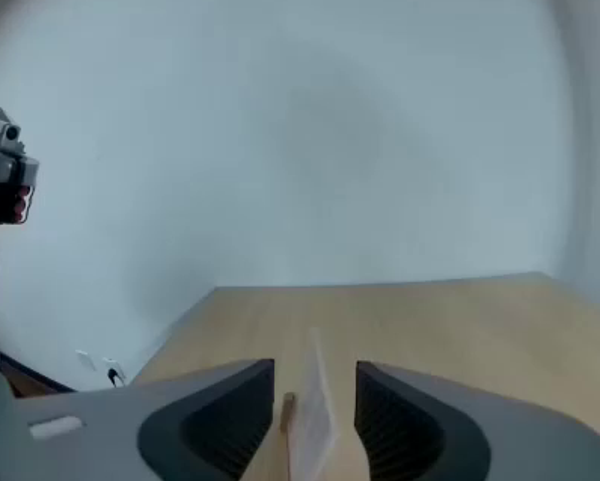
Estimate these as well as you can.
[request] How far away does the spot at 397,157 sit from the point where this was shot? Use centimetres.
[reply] 46.3 centimeters.
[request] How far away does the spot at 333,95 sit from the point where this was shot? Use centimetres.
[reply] 44.6 centimeters.
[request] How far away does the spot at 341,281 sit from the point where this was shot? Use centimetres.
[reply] 53.1 centimeters.
